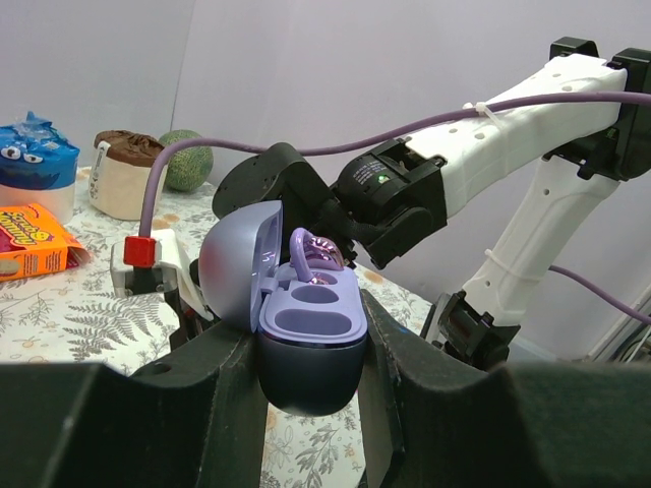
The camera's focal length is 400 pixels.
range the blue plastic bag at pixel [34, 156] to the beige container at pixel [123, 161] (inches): 5
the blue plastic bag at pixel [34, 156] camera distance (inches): 20
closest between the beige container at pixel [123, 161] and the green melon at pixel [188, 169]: beige container
